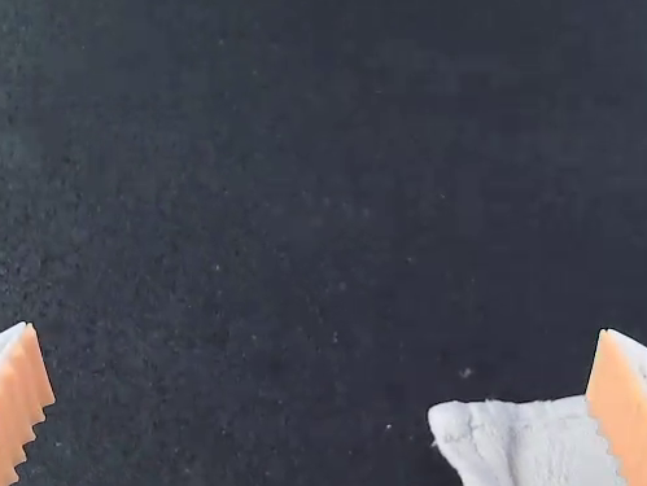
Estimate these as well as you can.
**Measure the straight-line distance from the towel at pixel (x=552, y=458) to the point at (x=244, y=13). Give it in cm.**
Approximately 22.9 cm.

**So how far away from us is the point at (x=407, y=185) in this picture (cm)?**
Approximately 28.2 cm.

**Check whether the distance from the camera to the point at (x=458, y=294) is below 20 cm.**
Nope.

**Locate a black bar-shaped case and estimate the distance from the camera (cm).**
I can't tell, because I don't see any black bar-shaped case.

